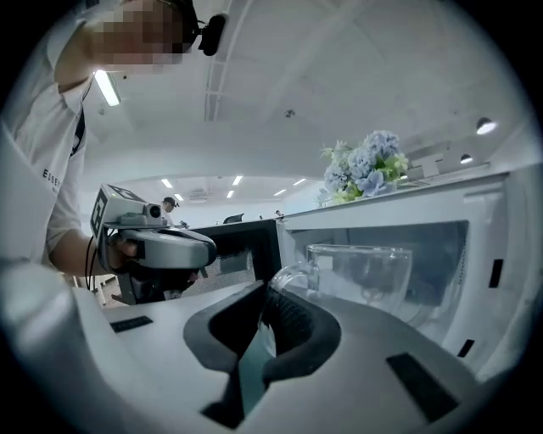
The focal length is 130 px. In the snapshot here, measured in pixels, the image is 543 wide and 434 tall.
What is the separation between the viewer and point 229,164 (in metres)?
2.68

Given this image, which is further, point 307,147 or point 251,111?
point 307,147

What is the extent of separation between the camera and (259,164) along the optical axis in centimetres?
294.8

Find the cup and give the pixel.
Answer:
[363, 273]

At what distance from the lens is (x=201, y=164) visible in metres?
2.41

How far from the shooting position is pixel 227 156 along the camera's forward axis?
103.12 inches

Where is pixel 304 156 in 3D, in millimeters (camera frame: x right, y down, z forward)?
(890, -1647, 3245)

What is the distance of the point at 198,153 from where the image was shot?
7.669ft

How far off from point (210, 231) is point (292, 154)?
3.39 m

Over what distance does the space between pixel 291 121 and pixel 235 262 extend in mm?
3417

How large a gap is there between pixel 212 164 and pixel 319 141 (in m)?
2.88

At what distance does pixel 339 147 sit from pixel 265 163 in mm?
3077

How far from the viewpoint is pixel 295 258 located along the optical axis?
299 mm

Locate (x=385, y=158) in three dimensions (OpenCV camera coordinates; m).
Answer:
(0.131, -0.067, 0.111)

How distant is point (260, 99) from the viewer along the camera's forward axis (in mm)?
2055

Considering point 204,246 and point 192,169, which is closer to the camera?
point 204,246

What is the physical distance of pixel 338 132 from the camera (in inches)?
116.50

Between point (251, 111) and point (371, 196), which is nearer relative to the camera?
point (371, 196)
